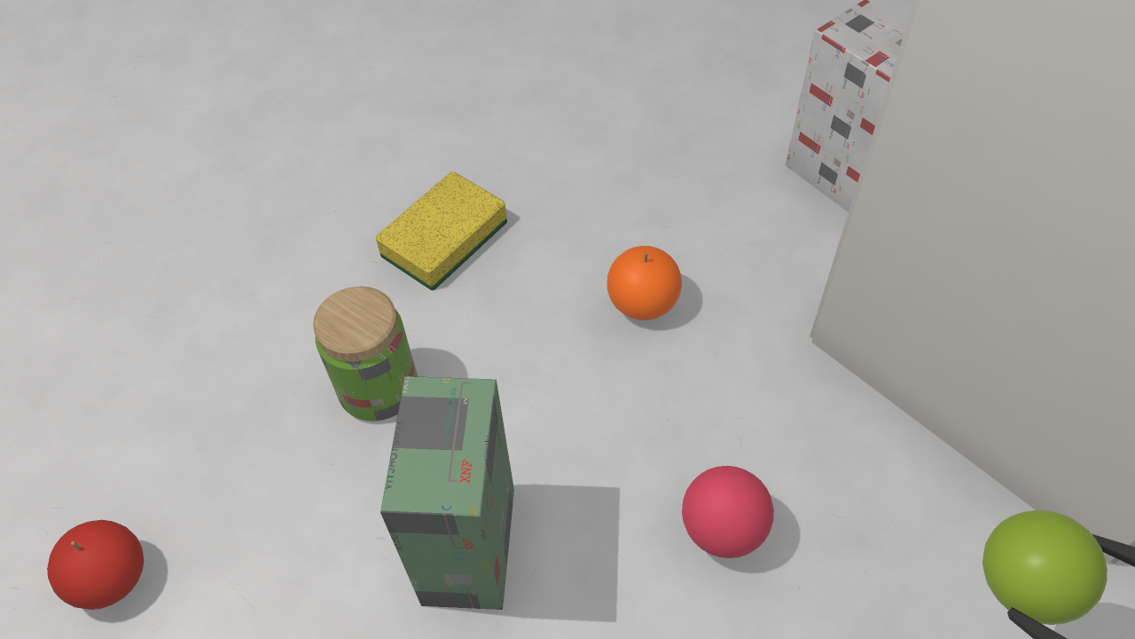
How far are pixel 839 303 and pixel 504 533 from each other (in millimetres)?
321

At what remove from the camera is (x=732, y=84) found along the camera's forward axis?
103.1 centimetres

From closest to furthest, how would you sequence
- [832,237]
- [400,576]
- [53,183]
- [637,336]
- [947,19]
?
[947,19] → [400,576] → [637,336] → [832,237] → [53,183]

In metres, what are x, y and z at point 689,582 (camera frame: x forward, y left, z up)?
(0.718, -0.090, -0.194)

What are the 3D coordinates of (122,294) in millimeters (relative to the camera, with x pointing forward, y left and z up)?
(889, 407, 23)

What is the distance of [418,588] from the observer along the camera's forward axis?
68.3 cm

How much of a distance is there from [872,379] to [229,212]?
61.7cm

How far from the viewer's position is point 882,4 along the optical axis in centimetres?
110.2

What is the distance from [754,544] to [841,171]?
1.251ft

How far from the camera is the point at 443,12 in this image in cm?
111.5

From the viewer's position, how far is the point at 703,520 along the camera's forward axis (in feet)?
2.259

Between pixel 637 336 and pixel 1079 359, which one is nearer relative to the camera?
pixel 1079 359

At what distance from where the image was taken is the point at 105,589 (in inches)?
26.94

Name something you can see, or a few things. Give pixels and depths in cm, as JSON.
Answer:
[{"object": "box", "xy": [450, 492], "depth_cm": 58.5}, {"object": "jar", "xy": [363, 351], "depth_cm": 72.3}]

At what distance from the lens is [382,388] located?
2.504ft

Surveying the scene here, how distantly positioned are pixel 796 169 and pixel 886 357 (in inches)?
9.90

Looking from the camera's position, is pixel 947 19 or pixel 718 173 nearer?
pixel 947 19

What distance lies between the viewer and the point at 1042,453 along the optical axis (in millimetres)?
701
